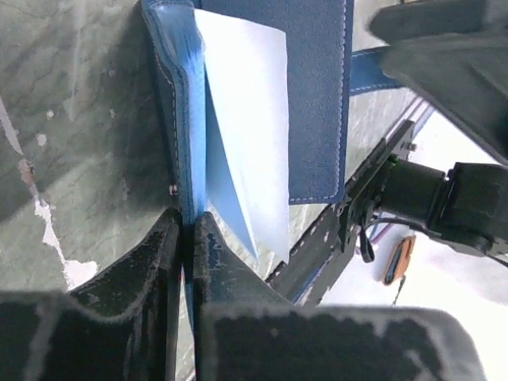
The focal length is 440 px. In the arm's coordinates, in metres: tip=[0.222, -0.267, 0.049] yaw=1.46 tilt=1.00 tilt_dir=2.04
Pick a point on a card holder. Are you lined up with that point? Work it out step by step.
Card holder: at (307, 92)
Where the gripper would land if lowered straight down: (101, 180)
Error right in the picture ~ 0.059 m
Error up in the picture ~ 0.034 m
Picture right, in the arm's axes = (cos(yaw), sin(yaw)) = (cos(1.46), sin(1.46)) = (0.111, 0.994)
Picture up, in the arm's axes = (-sin(yaw), cos(yaw)) = (-0.994, 0.111)
Move = error right * picture right + error up * picture up = 0.059 * (0.111, 0.994) + 0.034 * (-0.994, 0.111) = (-0.027, 0.062) m
New position = tip + move = (0.222, -0.267) + (-0.027, 0.062) = (0.195, -0.205) m
Distance to move = sqrt((-0.027)**2 + 0.062**2) = 0.068 m
Lined up (within 0.02 m)? 0.068 >= 0.02, so no
